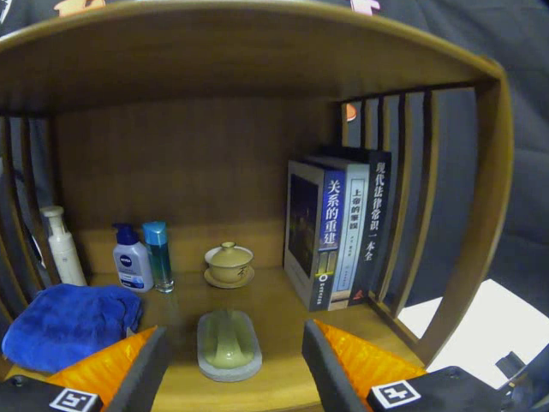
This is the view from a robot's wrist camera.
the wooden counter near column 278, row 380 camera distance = 25.1 centimetres
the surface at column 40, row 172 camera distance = 33.0 centimetres
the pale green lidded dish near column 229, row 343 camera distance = 25.8 centimetres
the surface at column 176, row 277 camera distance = 47.2 centimetres
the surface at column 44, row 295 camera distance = 26.3 centimetres
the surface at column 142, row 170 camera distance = 42.8 centimetres
